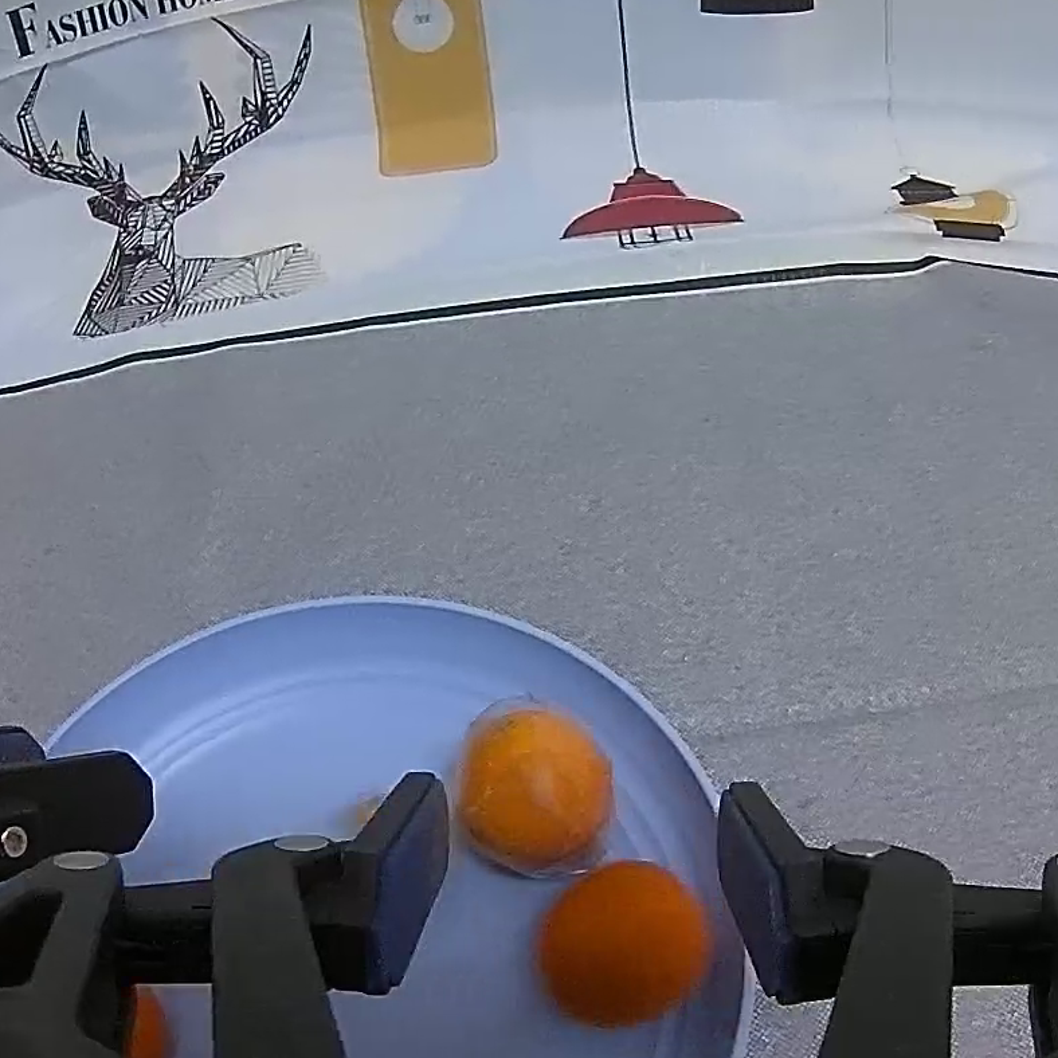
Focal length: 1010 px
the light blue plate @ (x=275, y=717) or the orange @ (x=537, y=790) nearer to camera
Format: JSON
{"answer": "orange"}
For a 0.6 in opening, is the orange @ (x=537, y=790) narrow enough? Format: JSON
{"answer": false}
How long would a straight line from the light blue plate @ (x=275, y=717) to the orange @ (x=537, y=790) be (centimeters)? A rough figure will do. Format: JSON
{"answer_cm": 9}
